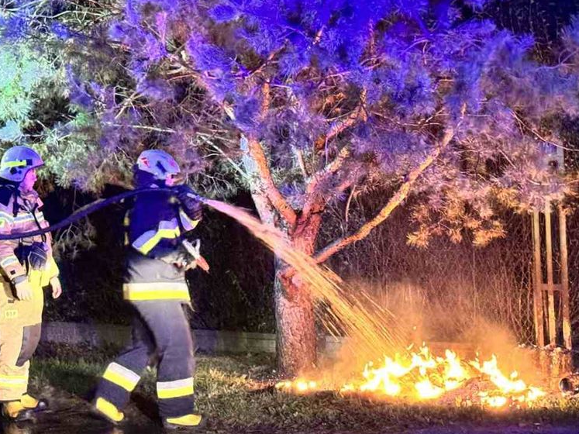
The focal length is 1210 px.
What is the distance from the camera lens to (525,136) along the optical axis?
8.09m

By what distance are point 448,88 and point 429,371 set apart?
2417 mm

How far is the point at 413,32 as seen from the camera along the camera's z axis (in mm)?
7580

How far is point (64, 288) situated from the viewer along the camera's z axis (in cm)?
1253

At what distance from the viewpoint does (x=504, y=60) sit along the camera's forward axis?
287 inches

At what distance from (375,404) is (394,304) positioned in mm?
2227

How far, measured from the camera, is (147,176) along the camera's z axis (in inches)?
297

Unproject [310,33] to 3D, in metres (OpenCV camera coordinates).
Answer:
(0.13, -1.14, 7.47)

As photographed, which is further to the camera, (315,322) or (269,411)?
(315,322)

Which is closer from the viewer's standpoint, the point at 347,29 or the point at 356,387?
the point at 347,29

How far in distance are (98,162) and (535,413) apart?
11.6 feet

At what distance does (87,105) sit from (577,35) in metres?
3.23

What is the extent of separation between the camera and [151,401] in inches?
334

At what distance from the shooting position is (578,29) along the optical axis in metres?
7.41

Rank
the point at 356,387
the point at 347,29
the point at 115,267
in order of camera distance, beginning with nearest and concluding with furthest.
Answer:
the point at 347,29, the point at 356,387, the point at 115,267

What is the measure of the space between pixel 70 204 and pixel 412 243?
3997 millimetres

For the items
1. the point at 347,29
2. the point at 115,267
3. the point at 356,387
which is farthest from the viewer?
the point at 115,267

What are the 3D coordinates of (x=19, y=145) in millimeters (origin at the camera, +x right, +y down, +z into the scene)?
(-2037, -542, 9129)

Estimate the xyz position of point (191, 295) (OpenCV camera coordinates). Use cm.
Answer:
(-95, 76, 1167)

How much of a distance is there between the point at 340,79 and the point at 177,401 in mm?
2273

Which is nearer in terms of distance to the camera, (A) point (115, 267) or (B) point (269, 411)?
(B) point (269, 411)

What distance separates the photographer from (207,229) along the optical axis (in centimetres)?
1134

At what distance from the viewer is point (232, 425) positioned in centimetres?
767
